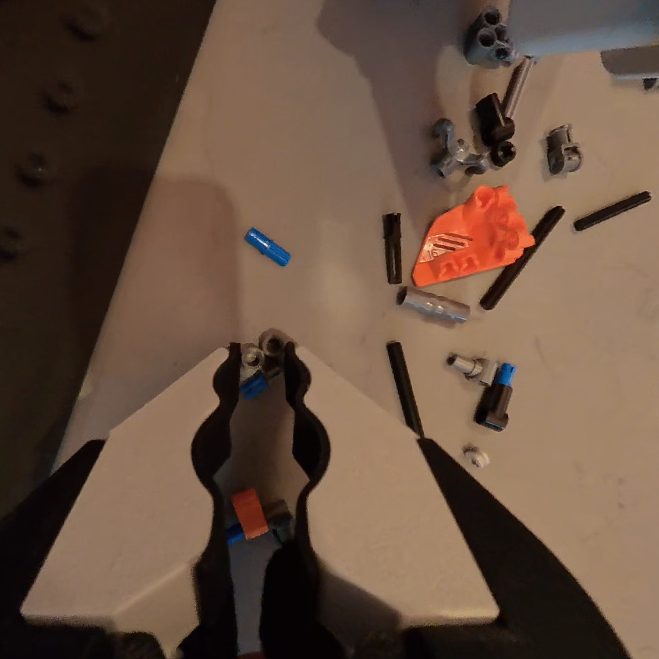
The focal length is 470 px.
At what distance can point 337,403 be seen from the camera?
10.5 centimetres

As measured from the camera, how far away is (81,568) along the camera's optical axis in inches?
2.36

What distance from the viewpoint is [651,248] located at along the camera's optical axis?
0.676 ft

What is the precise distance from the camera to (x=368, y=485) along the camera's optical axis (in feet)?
0.269

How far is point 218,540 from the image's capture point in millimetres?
68

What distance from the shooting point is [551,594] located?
6.7 cm

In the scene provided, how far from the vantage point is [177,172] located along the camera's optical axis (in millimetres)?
157

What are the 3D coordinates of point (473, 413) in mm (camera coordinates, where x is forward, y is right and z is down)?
(176, 50, 32)

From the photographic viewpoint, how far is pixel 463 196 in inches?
7.35

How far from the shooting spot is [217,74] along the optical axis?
165mm

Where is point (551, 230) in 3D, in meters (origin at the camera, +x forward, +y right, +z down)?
(0.195, 0.080, -0.034)

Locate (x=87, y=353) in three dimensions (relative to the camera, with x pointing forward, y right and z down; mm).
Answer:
(133, -74, 8)
